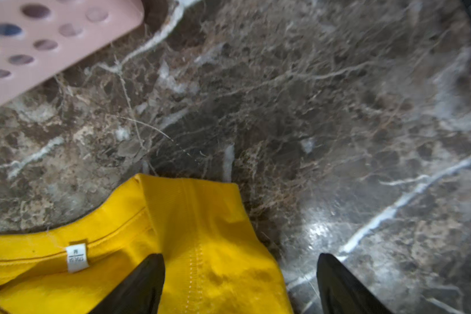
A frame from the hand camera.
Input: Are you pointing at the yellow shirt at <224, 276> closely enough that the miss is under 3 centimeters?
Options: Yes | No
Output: Yes
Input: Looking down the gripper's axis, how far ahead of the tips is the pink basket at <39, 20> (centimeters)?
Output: 2.2 centimeters
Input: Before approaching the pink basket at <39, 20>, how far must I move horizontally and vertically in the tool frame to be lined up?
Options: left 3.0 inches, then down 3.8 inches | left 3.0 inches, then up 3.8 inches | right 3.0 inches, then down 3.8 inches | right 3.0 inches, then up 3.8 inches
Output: left 3.0 inches, then up 3.8 inches
